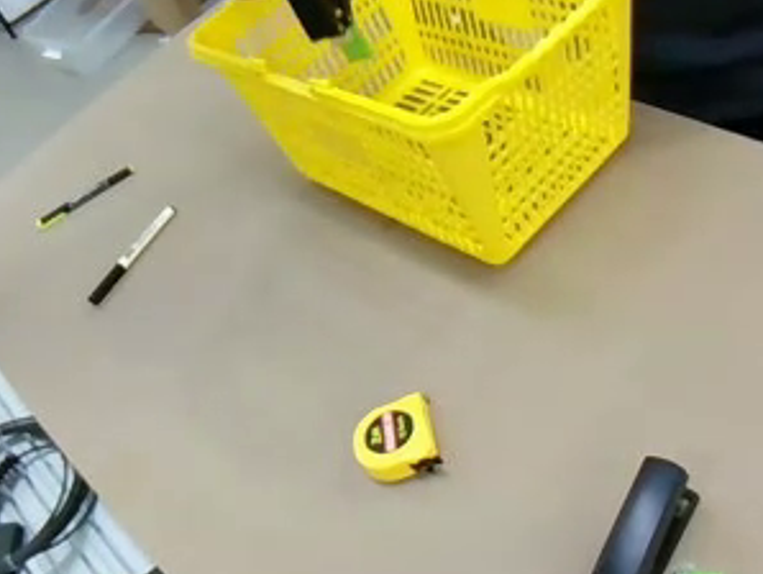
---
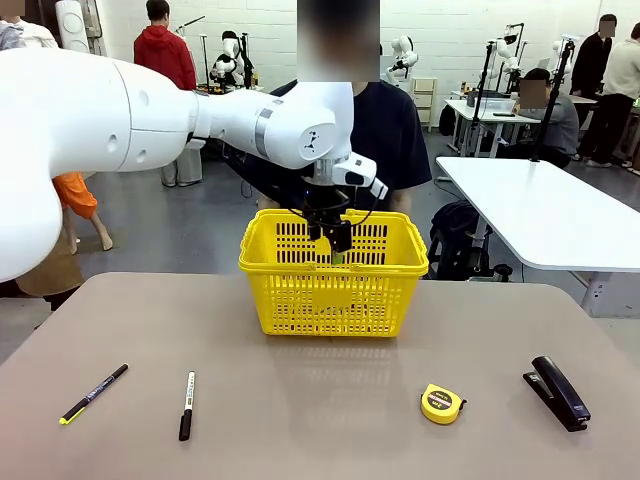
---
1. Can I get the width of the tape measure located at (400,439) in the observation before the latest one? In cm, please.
About 6.2 centimetres, judging by the image.
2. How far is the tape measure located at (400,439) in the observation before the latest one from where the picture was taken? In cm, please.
I'd estimate 66.5 centimetres.
